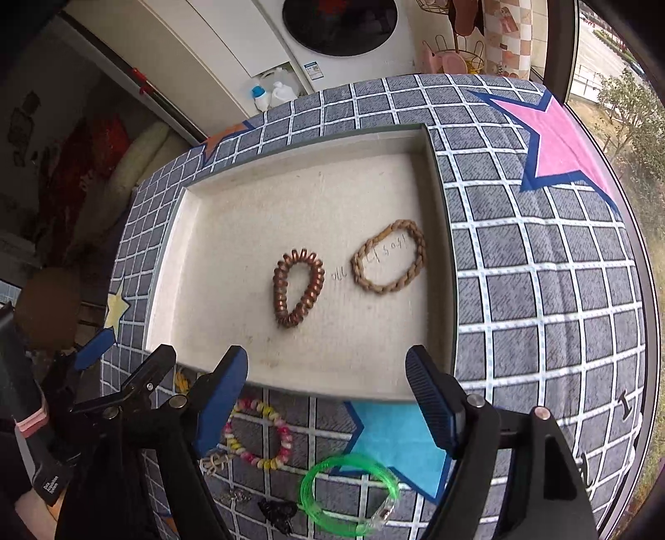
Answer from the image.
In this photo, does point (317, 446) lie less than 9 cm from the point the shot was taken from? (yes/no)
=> No
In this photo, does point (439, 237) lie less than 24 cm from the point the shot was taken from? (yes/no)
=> Yes
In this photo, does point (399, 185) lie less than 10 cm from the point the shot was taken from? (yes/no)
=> No
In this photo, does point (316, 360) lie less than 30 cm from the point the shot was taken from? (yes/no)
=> Yes
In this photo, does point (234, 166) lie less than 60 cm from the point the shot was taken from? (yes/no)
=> Yes
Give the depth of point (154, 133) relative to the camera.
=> 0.869 m
